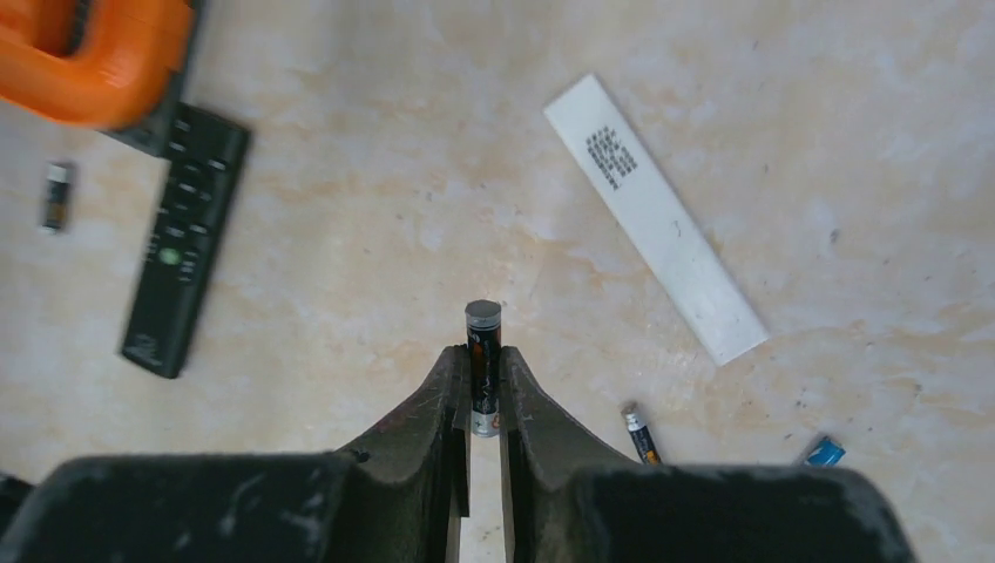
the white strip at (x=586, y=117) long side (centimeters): 15.1
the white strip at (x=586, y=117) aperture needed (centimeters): 2.8
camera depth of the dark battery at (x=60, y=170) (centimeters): 28.4
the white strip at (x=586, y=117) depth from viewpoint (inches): 9.4
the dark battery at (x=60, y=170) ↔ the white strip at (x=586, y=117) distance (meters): 0.294
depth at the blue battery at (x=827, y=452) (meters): 0.243
